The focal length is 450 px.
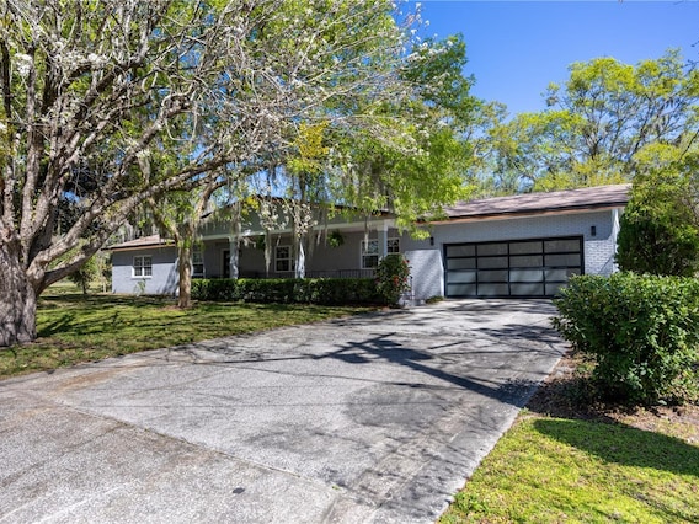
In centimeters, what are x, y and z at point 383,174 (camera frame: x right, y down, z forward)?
(90, -235, 1215)

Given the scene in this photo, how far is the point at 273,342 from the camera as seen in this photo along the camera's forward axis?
8.60 metres

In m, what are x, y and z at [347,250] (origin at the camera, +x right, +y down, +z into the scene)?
(-0.09, -0.50, 19.42)

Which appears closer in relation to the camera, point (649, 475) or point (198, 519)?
point (198, 519)

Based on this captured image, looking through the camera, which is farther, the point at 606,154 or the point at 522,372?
the point at 606,154

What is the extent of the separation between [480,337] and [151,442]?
20.2 feet

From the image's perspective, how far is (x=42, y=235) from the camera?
824 centimetres

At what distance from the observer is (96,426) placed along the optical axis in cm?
407

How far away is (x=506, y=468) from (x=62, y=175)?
8322 millimetres

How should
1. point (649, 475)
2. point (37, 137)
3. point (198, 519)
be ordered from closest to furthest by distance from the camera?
point (198, 519), point (649, 475), point (37, 137)

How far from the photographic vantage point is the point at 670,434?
376 cm

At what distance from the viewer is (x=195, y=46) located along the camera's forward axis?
23.8 feet

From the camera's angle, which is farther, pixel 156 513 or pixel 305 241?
pixel 305 241

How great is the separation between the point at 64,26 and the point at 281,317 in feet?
26.1

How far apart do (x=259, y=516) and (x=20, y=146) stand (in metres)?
7.99

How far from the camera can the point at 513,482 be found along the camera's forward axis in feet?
9.51

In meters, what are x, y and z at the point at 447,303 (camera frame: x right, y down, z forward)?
(3.34, 1.41, 15.65)

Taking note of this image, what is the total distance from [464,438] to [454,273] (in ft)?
45.5

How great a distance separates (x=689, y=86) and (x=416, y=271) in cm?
2054

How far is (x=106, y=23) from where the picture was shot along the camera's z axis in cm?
616

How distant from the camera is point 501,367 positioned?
19.9ft

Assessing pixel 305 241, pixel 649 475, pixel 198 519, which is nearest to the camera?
pixel 198 519

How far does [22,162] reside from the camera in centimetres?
752
